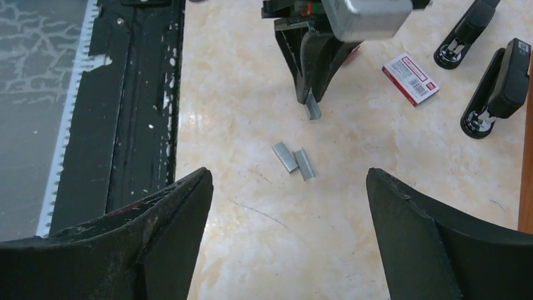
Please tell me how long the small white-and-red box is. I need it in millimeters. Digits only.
66
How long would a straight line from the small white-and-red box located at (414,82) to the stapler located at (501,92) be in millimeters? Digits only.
98
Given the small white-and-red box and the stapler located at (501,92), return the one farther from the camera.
small white-and-red box
